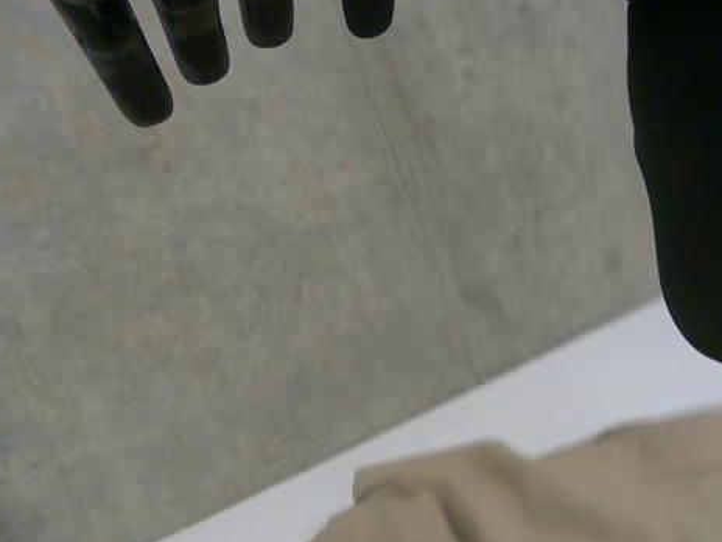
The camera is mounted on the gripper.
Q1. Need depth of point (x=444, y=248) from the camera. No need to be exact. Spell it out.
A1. seventy-two centimetres

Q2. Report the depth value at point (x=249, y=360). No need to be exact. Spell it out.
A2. seventy centimetres

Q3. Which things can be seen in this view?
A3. Black gripper fingers, tan fabric, a white surface, a grey floor

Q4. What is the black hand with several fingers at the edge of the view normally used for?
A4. It is used for grasping and holding objects.

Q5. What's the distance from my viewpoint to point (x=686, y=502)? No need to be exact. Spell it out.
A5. thirty-eight centimetres

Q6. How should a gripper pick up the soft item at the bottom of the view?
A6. Pinch a raised fold gently and lift slowly so that it doesn't snag or slip.

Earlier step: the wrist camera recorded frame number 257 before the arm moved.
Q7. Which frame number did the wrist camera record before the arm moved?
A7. The wrist camera recorded frame number 257.

